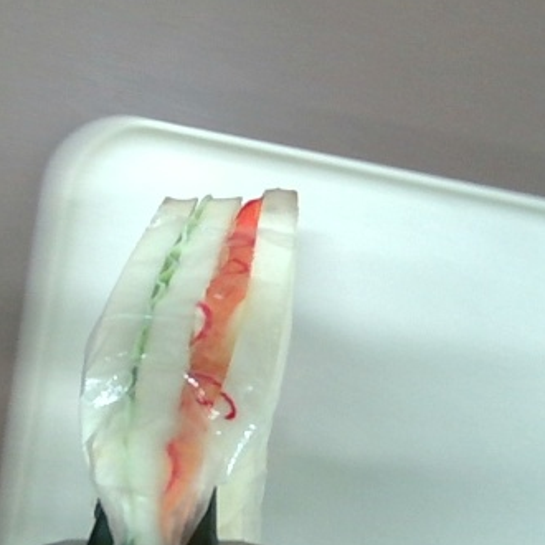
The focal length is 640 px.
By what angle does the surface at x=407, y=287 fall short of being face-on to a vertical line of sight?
about 0°

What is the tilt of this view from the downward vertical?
about 8°

